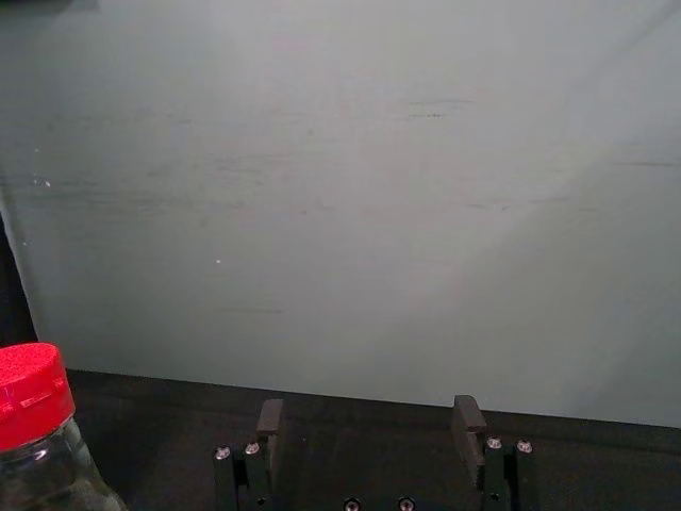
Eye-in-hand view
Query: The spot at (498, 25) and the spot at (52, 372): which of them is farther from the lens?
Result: the spot at (498, 25)
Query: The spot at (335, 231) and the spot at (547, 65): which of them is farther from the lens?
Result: the spot at (335, 231)
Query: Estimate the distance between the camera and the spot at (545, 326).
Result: 63.5 centimeters
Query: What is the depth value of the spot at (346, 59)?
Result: 58.3 centimeters
